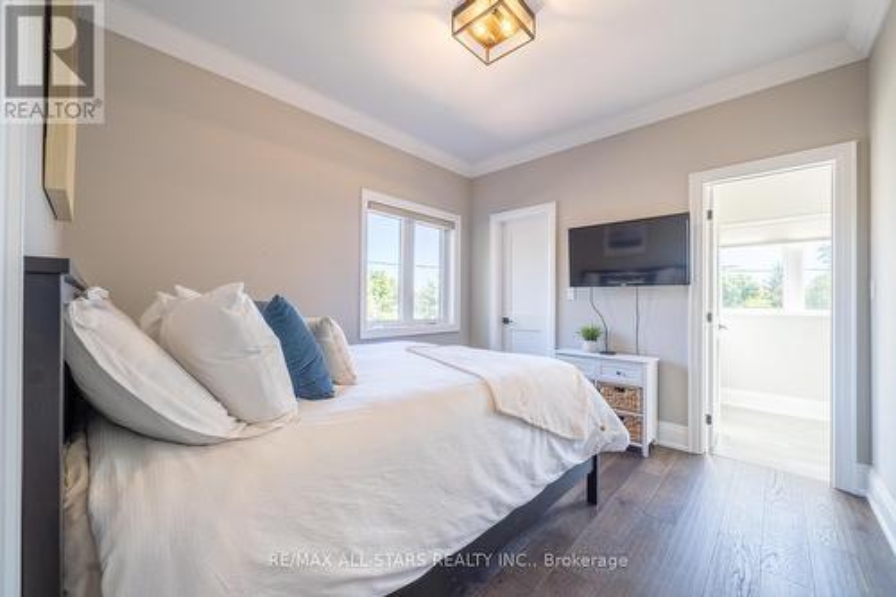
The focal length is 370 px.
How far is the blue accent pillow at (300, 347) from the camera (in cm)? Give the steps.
Endpoints: (275, 294), (320, 400)
True size ≈ 42.9 cm
Size in the image = √((320 − 275)² + (400 − 294)²) = 115 px
Distance = focal length × true size / size in the image = 370 × 42.9 / 115 = 138.0 cm
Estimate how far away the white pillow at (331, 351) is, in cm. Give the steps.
Endpoints: (320, 316), (350, 385)
True size ≈ 33.7 cm
Size in the image = √((350 − 320)² + (385 − 316)²) = 75 px
Distance = focal length × true size / size in the image = 370 × 33.7 / 75 = 166.3 cm
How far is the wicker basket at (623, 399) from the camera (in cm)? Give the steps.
Endpoints: (600, 392), (642, 399)
True size ≈ 34.1 cm
Size in the image = √((642 − 600)² + (399 − 392)²) = 43 px
Distance = focal length × true size / size in the image = 370 × 34.1 / 43 = 293.4 cm
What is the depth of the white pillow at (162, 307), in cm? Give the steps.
Endpoints: (188, 287), (144, 332)
True size ≈ 20.4 cm
Size in the image = √((188 − 144)² + (332 − 287)²) = 63 px
Distance = focal length × true size / size in the image = 370 × 20.4 / 63 = 119.8 cm
